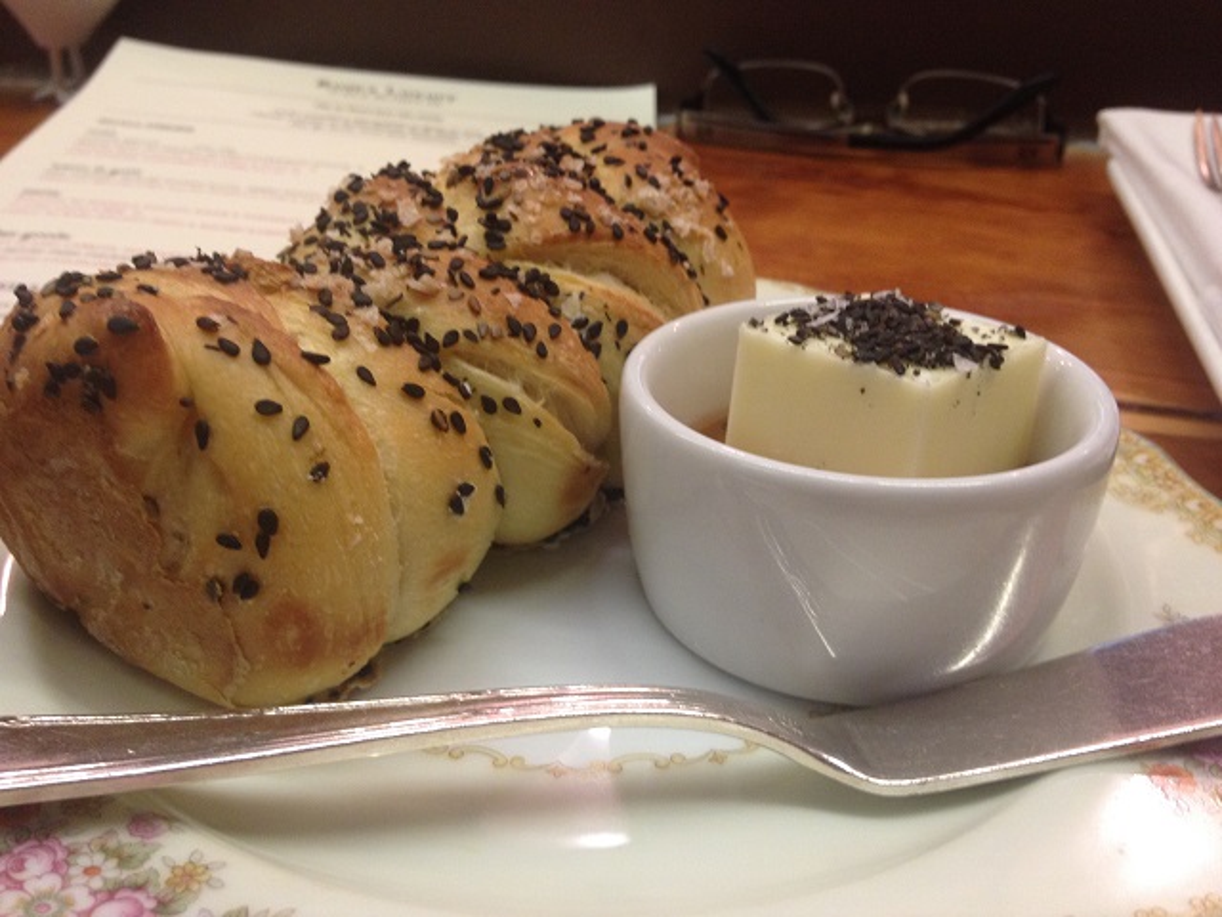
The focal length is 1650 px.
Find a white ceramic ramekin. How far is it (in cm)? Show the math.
Position in the image: (850, 533)
Endpoints: (629, 499), (1079, 564)
Apparent span = √((1079 - 629)² + (564 - 499)²) = 455 px
Physical span ≈ 6.5 cm
Depth = focal length · physical span / apparent span = 1650 · 6.5 / 455 = 23.6 cm
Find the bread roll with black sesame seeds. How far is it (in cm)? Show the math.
Position in the image: (550, 247)
Endpoints: (294, 232), (753, 277)
Apparent span = √((753 - 294)² + (277 - 232)²) = 461 px
Physical span ≈ 7.5 cm
Depth = focal length · physical span / apparent span = 1650 · 7.5 / 461 = 26.8 cm
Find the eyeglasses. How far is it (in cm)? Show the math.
Position in the image: (898, 128)
Endpoints: (680, 106), (1062, 132)
Apparent span = √((1062 - 680)² + (132 - 106)²) = 383 px
Physical span ≈ 11.4 cm
Depth = focal length · physical span / apparent span = 1650 · 11.4 / 383 = 49.1 cm
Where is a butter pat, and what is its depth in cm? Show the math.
Position in the image: (886, 388)
Endpoints: (734, 381), (1035, 396)
Apparent span = √((1035 - 734)² + (396 - 381)²) = 301 px
Physical span ≈ 4.4 cm
Depth = focal length · physical span / apparent span = 1650 · 4.4 / 301 = 24.1 cm
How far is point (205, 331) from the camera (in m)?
0.216
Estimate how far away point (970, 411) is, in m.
0.238
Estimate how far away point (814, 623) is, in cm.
23.3
